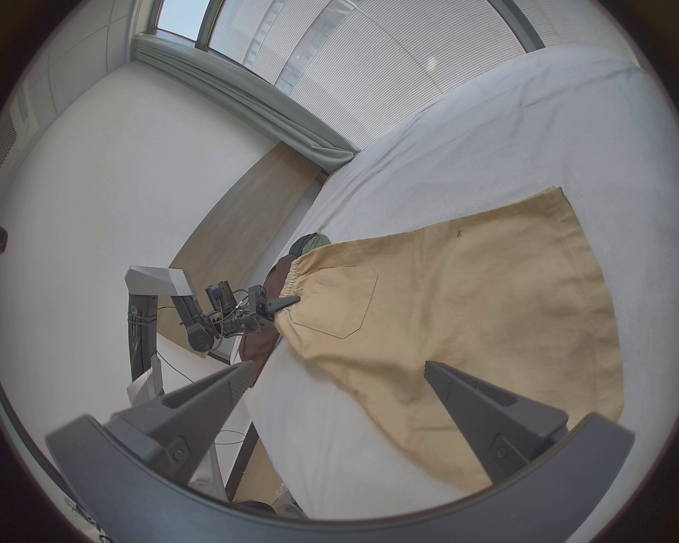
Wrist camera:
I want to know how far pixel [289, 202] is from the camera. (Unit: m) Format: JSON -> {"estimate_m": 1.158}
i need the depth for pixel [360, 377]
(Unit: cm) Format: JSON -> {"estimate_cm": 20.1}
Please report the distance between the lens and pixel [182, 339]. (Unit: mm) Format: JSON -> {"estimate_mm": 702}
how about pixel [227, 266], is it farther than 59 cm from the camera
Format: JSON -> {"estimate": true}
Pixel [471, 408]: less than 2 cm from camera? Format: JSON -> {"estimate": false}
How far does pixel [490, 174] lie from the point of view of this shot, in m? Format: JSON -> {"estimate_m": 0.214}
